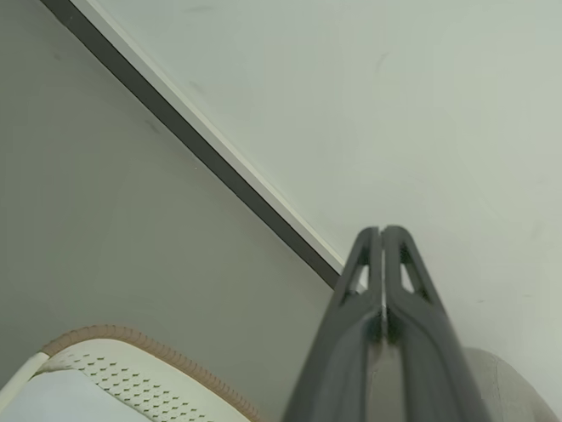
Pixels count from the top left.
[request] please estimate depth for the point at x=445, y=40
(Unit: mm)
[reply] 551 millimetres
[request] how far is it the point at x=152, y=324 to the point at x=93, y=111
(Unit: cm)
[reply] 32.5 centimetres
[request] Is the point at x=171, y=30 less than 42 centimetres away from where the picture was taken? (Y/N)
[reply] N
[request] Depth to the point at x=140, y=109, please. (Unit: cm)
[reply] 74.5 centimetres
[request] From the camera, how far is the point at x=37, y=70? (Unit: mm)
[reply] 641 millimetres
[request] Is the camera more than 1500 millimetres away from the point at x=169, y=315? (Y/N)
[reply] N
